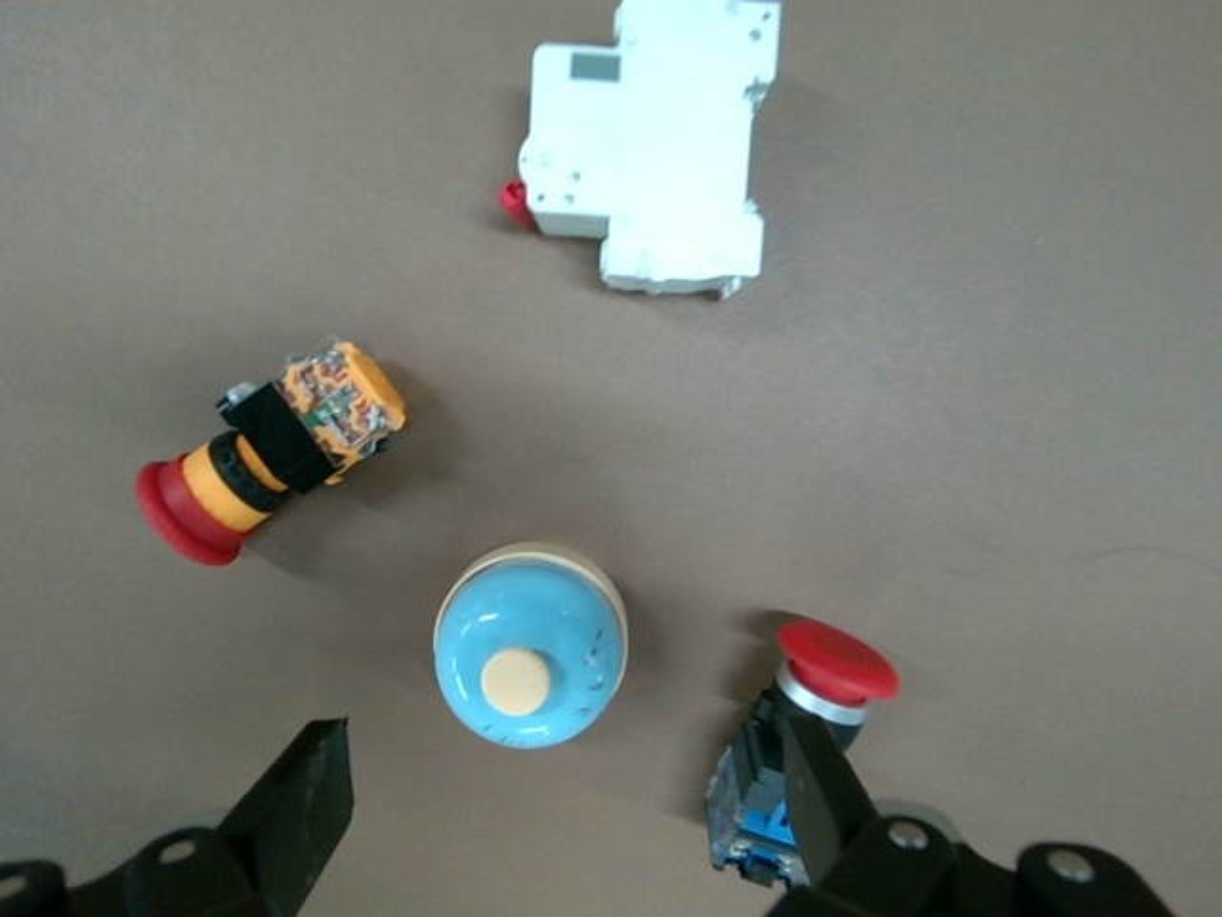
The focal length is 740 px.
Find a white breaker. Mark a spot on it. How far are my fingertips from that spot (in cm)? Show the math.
Where the fingertips would meet: pixel (566, 730), depth ≈ 16.4 cm
White breaker: pixel (650, 144), depth ≈ 20.1 cm
Forward = object depth − fingertip depth = 20.1 − 16.4 = 3.7 cm
Right of the fingertips ≈ 2.0 cm
Down from the fingertips ≈ -14.6 cm
Total distance = √(forward² + right² + down²) = √(3.7² + 2.0² + (-14.6)²) = 15.2 cm
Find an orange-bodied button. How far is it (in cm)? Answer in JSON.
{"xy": [279, 451], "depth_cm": 21.6}
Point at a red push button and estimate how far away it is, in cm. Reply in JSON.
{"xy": [837, 661], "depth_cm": 21.9}
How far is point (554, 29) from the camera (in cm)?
23.0
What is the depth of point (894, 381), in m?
0.242
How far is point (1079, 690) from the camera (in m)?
0.254
